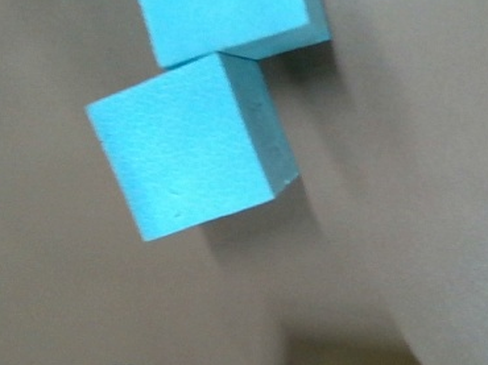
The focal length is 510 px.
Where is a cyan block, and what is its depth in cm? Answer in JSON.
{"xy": [193, 139], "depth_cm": 19.7}
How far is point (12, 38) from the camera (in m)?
0.26
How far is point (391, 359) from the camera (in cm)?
27.4
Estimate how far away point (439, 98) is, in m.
0.24
